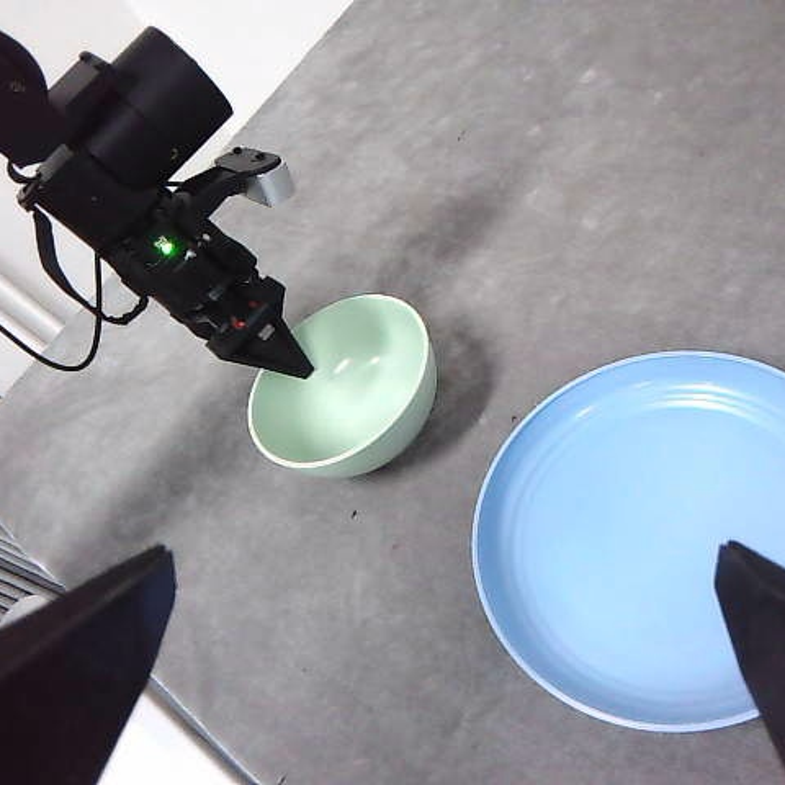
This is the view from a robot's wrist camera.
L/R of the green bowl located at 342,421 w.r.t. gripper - Left.
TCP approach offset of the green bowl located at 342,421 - 14.5 inches.
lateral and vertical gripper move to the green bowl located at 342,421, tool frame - Left by 2.8 inches and down by 5.3 inches.
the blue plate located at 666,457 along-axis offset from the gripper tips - 10.1 inches.
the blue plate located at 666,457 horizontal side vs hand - Right.
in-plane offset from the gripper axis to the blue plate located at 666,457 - Right by 4.7 inches and down by 4.2 inches.
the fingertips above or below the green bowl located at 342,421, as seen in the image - Below.
